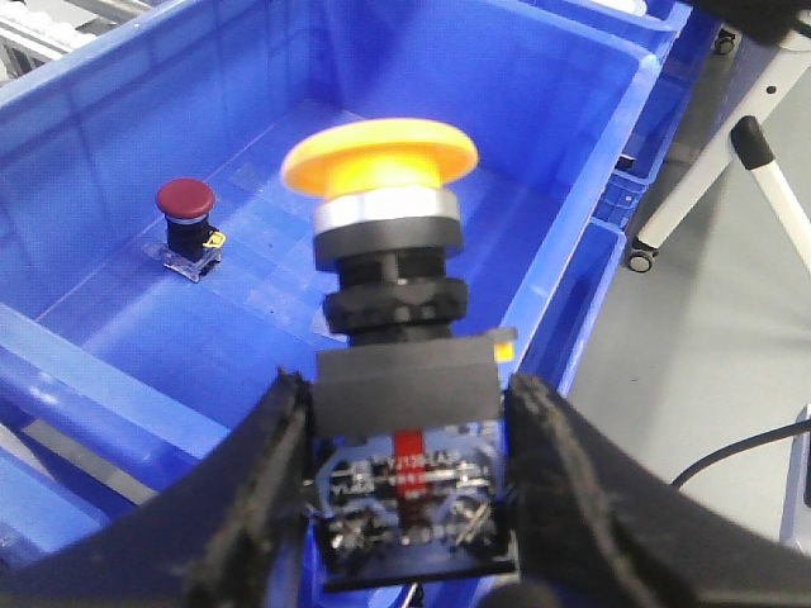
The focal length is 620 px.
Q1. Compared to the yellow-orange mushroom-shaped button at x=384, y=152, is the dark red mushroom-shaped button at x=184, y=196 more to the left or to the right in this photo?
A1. left

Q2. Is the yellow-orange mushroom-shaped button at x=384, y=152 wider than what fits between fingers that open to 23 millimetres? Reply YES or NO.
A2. NO

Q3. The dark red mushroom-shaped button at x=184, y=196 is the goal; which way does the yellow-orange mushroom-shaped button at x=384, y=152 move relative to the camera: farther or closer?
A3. farther

